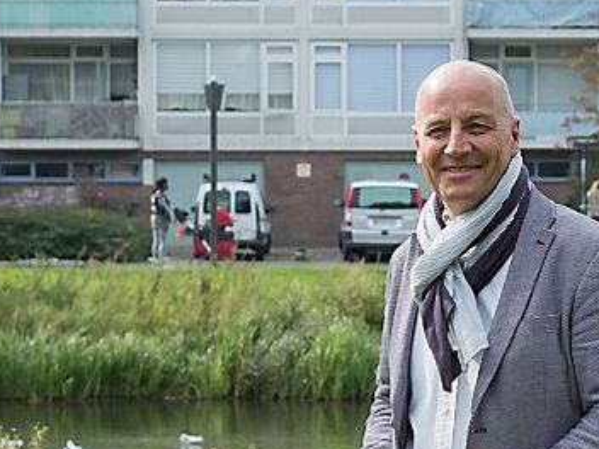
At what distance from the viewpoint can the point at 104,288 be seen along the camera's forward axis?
24543mm

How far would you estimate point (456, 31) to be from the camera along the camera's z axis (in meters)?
54.6

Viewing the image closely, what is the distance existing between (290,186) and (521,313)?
4999cm

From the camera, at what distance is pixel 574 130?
53.8 m

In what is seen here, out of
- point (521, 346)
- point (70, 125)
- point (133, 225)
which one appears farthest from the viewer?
point (70, 125)

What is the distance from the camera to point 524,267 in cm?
468

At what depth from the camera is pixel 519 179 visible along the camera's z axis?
4.80m

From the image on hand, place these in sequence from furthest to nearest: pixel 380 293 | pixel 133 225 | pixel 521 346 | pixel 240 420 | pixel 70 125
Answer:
pixel 70 125, pixel 133 225, pixel 380 293, pixel 240 420, pixel 521 346

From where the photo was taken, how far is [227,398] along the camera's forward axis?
2186 centimetres

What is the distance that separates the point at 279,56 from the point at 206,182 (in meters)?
4.15

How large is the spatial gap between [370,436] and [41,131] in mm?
50365

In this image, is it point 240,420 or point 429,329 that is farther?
point 240,420

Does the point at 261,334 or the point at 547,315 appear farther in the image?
the point at 261,334

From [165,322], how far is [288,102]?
104ft

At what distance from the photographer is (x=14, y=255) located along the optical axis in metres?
44.0

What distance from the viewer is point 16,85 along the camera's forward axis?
56.0 m

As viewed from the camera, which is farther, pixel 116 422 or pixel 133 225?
pixel 133 225

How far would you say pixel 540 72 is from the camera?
5536 centimetres

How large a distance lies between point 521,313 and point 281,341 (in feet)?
57.6

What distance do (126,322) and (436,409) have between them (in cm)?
1868

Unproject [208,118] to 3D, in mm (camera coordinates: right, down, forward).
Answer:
(-2228, -2620, 55317)

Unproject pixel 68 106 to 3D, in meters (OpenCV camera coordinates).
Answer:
(-5.57, -2.87, 54.85)

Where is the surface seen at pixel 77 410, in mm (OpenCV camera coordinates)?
(-2065, 1741, 21160)
